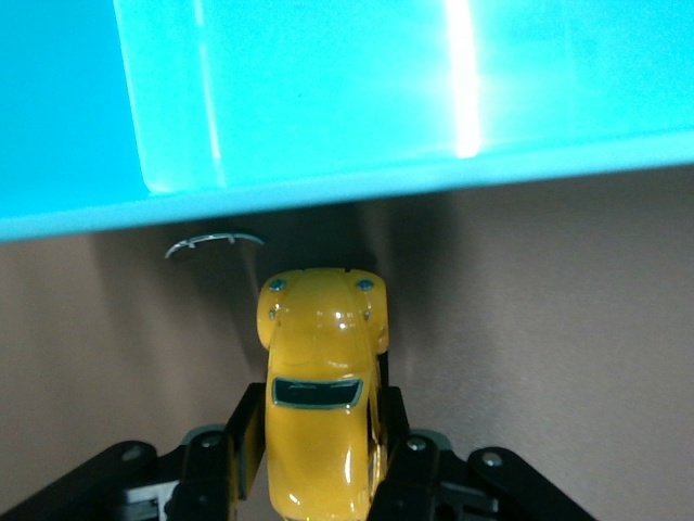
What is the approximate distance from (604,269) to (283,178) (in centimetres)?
12.4

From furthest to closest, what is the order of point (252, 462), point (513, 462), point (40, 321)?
point (40, 321) → point (252, 462) → point (513, 462)

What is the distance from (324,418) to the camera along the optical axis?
124 millimetres

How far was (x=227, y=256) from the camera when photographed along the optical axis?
17.1cm

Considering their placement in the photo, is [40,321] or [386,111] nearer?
[386,111]

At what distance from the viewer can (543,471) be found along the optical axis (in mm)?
166

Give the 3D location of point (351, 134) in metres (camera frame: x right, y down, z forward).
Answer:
(0.001, -0.049, 0.158)

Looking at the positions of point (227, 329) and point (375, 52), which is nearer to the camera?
point (375, 52)

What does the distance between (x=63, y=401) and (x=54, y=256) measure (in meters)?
0.07

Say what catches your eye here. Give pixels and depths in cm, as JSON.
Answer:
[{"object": "car", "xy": [320, 369], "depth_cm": 13.2}]

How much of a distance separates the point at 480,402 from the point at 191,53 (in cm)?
17.6

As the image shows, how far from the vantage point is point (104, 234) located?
0.17m

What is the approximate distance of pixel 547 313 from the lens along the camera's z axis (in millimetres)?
157

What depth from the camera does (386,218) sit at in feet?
0.53

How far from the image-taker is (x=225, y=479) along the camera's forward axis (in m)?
0.10

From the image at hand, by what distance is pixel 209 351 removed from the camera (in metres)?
0.17

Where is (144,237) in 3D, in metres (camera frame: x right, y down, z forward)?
(-0.085, -0.012, 0.173)

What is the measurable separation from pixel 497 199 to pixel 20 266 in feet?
0.65
